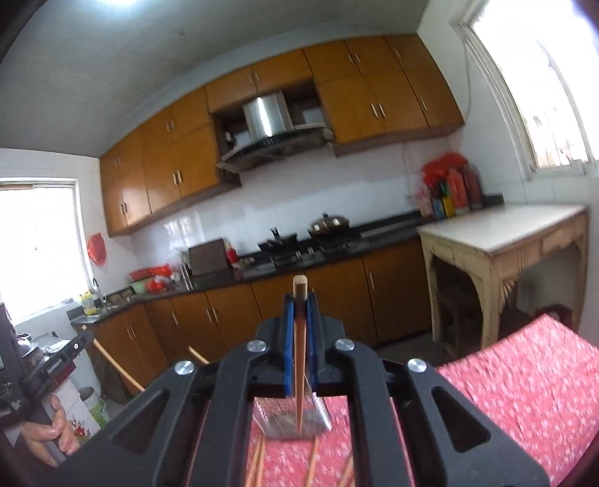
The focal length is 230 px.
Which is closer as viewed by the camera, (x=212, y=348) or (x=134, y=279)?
(x=212, y=348)

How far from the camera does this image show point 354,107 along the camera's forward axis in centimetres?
143.8

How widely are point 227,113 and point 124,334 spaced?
2.008 m

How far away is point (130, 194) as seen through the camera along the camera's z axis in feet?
5.919

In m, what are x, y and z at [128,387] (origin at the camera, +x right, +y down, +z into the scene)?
(-1.352, 1.143, 1.208)

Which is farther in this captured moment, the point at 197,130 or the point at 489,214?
the point at 197,130

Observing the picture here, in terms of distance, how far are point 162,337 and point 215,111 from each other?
1990 millimetres

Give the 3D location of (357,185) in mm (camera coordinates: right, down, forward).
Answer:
(477, -479, 1859)

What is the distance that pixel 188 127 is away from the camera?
1.632 m

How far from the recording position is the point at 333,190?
6.212 ft

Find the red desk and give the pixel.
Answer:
[529,383]

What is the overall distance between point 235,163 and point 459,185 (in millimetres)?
1676

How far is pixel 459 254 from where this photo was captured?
771 mm

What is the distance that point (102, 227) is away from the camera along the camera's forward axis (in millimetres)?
1863

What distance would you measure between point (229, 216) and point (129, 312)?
125.1 centimetres

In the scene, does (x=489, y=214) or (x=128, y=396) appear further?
(x=128, y=396)

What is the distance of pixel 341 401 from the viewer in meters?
0.421

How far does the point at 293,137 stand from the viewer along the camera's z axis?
1.473m
